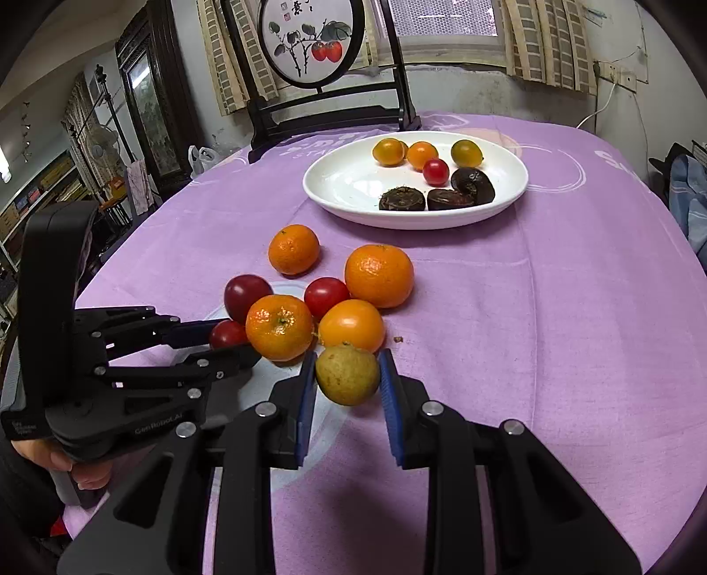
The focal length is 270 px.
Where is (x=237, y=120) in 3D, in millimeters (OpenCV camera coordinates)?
(-628, -935, 1209)

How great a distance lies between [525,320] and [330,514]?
160 mm

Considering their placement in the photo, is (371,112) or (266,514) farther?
(371,112)

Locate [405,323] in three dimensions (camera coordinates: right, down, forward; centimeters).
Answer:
(3.6, 2.2, 17.1)

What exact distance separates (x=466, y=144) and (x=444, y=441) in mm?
327

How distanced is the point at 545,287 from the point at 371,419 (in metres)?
0.149

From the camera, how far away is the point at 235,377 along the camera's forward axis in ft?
0.550

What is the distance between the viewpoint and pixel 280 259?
212mm

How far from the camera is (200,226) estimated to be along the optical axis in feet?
1.127

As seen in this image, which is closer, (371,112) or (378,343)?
(378,343)

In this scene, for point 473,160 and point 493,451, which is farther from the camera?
point 473,160

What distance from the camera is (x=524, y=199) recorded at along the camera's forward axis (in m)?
0.232

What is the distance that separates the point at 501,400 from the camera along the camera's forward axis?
0.397ft

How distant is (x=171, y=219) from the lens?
399 millimetres

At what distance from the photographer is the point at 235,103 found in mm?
892

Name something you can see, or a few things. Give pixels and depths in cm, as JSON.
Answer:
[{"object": "purple cloth", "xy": [553, 310], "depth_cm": 14.6}, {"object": "dark chair", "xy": [328, 119], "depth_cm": 48.3}, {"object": "small yellow-green fruit", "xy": [347, 375], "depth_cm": 10.3}]

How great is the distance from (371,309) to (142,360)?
8.54 inches

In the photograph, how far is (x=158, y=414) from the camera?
84 millimetres
